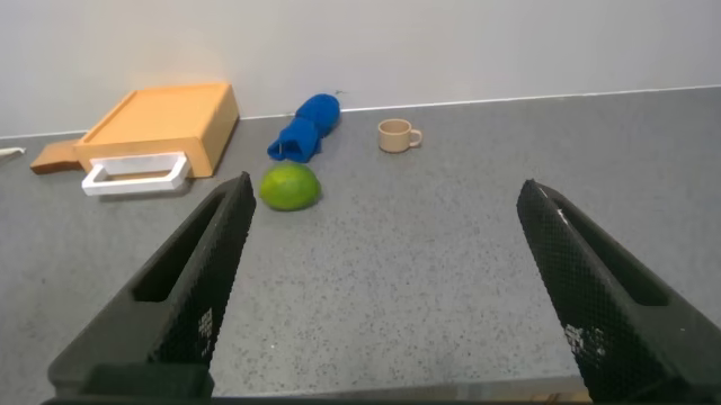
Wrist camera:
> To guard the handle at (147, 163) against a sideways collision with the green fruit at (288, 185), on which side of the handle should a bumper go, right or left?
right
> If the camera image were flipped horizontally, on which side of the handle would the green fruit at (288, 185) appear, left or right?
left
